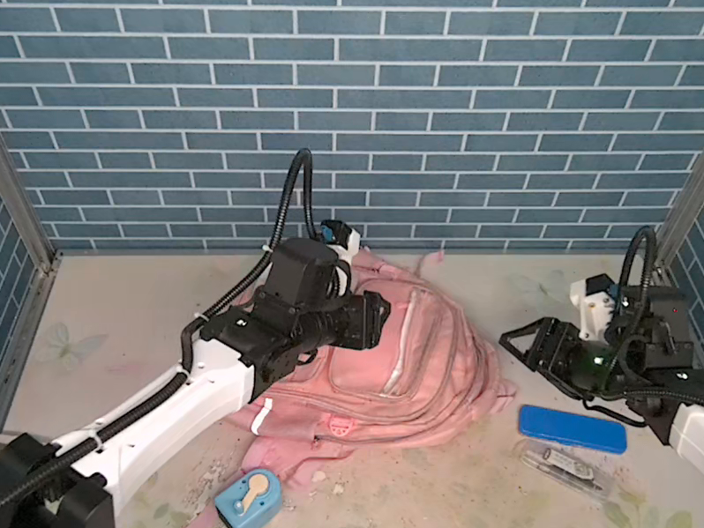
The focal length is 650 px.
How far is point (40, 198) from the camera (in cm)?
117.6
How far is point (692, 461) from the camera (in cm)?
58.6
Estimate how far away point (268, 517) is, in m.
0.880
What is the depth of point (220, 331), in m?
0.613
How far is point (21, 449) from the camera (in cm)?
47.1
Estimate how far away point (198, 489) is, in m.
0.934
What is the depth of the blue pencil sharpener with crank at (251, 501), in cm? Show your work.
Physical size ≈ 8.8 cm
Edge pixels: (223, 522), (279, 480)
Size in the image = √((279 − 223)² + (522 − 480)²) = 70 px
Distance from the camera = focal length × physical size ÷ size in the image = 650 × 8.8 ÷ 70 = 81.7 cm
